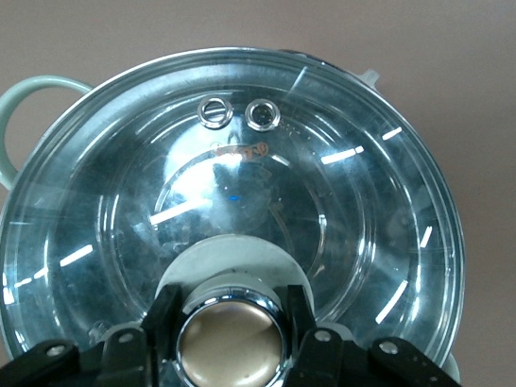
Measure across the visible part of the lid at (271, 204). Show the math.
Physical size ≈ 22.0 cm
Endpoints: (7, 199), (454, 208)
Apparent size = √((454 − 7)² + (208 − 199)²) = 447 px
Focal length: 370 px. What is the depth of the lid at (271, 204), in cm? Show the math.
Distance from the camera = focal length × physical size / apparent size = 370 × 22.0 / 447 = 18.2 cm
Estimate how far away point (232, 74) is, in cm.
17.3
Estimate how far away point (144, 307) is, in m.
0.19
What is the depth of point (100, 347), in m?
0.12
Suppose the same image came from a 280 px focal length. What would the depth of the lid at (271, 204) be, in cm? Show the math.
Distance from the camera = focal length × physical size / apparent size = 280 × 22.0 / 447 = 13.8 cm
